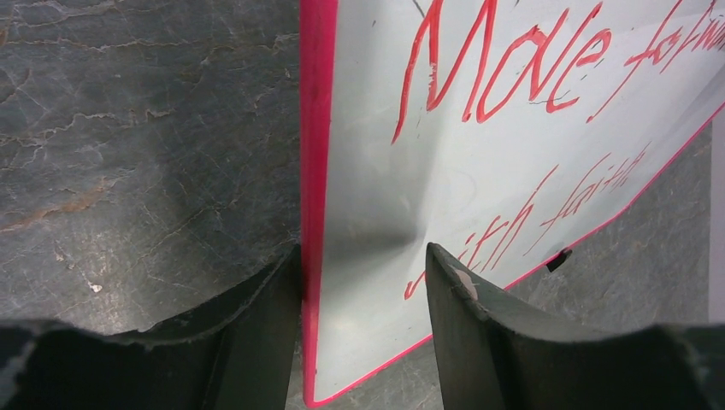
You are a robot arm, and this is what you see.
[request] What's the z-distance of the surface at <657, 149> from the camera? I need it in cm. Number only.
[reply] 29.9
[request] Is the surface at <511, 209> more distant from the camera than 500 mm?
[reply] No.
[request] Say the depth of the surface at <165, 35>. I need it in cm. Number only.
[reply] 22.0
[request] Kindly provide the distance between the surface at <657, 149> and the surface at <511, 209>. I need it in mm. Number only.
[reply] 196
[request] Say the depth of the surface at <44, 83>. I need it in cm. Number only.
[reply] 19.4
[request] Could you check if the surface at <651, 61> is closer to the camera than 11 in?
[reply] Yes.
